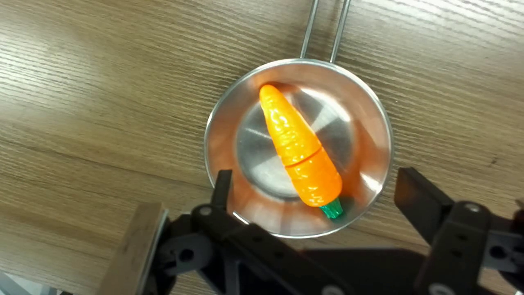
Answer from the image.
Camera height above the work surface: 24.2 cm
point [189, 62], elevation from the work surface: 0.0 cm
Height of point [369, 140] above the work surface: 1.7 cm
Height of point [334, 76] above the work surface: 1.9 cm
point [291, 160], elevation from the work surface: 3.6 cm
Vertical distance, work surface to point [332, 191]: 3.4 cm
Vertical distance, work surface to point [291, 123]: 3.0 cm
